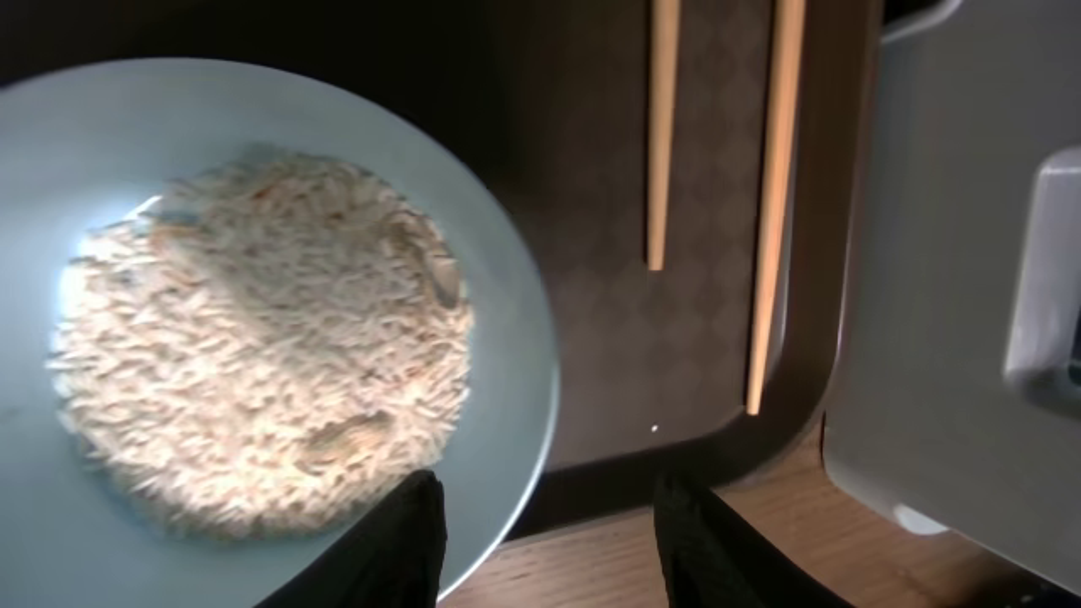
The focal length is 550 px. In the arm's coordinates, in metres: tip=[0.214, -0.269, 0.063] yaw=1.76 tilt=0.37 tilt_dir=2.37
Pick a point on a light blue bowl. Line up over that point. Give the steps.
Light blue bowl: at (114, 127)
Spot straight below the gripper: (488, 402)
Offset right in the picture ≈ -0.068 m
Offset up in the picture ≈ 0.062 m
Picture right, in the arm's axes = (cos(yaw), sin(yaw)) = (cos(1.76), sin(1.76)) = (-0.188, 0.982)
Picture up, in the arm's axes = (-sin(yaw), cos(yaw)) = (-0.982, -0.188)
Move = offset right * picture right + offset up * picture up = -0.068 * (-0.188, 0.982) + 0.062 * (-0.982, -0.188) = (-0.048, -0.078) m
Target = tip + move = (0.214, -0.269) + (-0.048, -0.078) = (0.166, -0.347) m
Distance to move = sqrt((-0.048)^2 + (-0.078)^2) = 0.092 m
Lined up already (within 0.02 m)? 0.092 >= 0.02, so no
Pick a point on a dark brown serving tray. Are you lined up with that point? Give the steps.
Dark brown serving tray: at (516, 75)
Spot straight below the gripper: (488, 402)
Offset right in the picture ≈ 0.014 m
Offset up in the picture ≈ 0.079 m
Picture right, in the arm's axes = (cos(yaw), sin(yaw)) = (cos(1.76), sin(1.76)) = (-0.188, 0.982)
Picture up, in the arm's axes = (-sin(yaw), cos(yaw)) = (-0.982, -0.188)
Move = offset right * picture right + offset up * picture up = 0.014 * (-0.188, 0.982) + 0.079 * (-0.982, -0.188) = (-0.080, -0.001) m
Target = tip + move = (0.214, -0.269) + (-0.080, -0.001) = (0.134, -0.270) m
Distance to move = sqrt((-0.080)^2 + (-0.001)^2) = 0.080 m
Lined up (within 0.02 m)? 0.080 >= 0.02, so no
